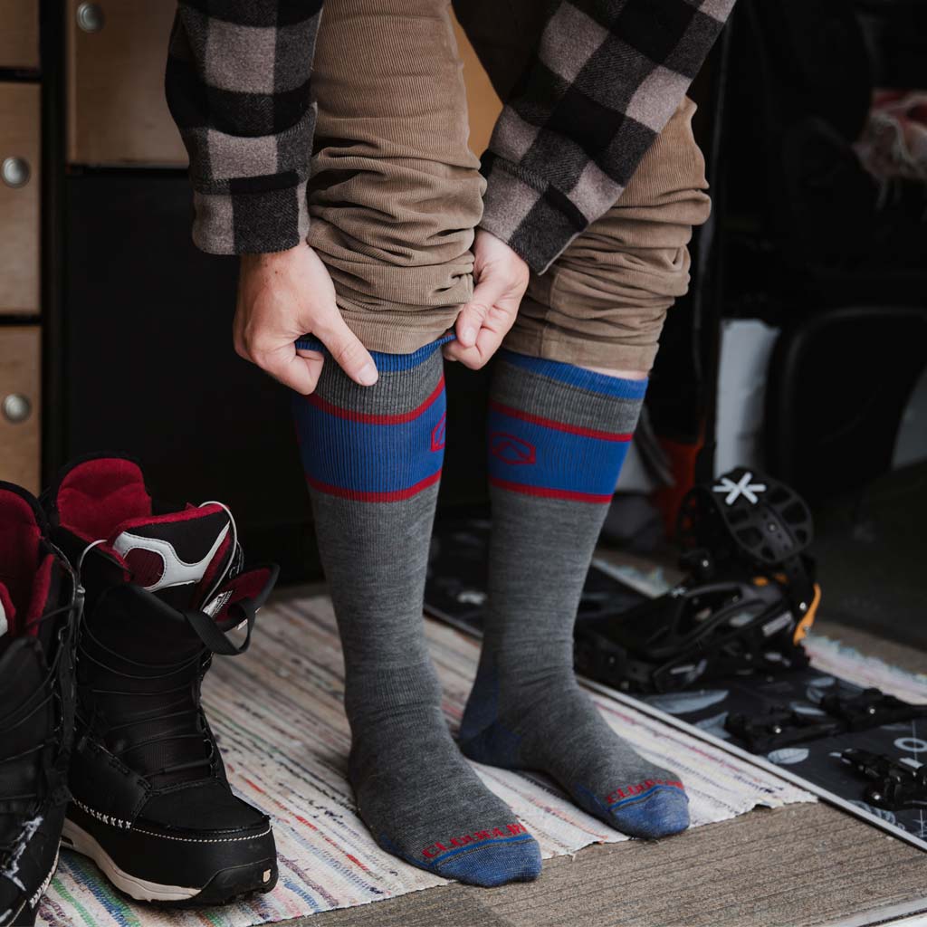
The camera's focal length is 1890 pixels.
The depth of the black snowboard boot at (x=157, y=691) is 1.34 m.
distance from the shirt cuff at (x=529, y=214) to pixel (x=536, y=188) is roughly 0.02 m
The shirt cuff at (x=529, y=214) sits 1.41 m from the camera.
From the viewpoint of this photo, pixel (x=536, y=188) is 1.40 m away.
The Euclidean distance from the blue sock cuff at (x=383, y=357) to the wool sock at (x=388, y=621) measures 0.21 m.
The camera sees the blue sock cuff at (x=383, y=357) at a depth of 1.36 m.
